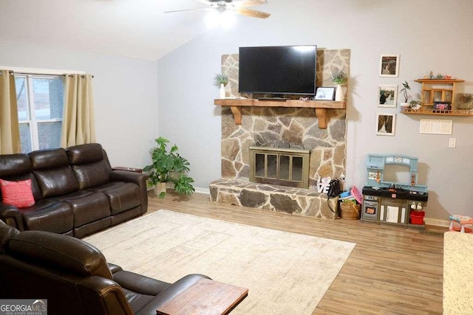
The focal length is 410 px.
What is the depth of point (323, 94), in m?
5.762
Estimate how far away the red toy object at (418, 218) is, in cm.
523.4
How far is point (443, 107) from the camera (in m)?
5.105
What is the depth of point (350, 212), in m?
5.562
